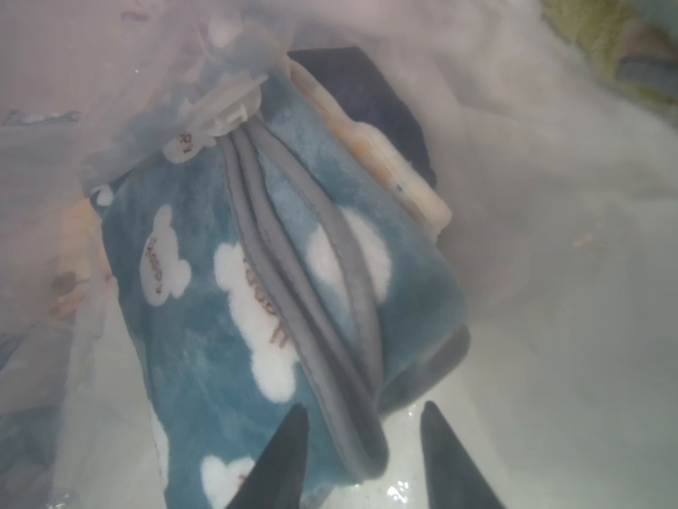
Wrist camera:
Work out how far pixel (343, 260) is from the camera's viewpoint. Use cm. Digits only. 12.3
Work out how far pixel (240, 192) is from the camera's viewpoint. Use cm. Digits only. 14.8
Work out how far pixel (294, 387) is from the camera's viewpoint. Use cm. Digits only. 12.8
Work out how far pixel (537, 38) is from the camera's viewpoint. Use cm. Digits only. 18.3
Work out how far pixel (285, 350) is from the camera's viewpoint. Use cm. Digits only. 13.0
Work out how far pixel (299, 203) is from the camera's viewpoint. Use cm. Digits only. 13.6
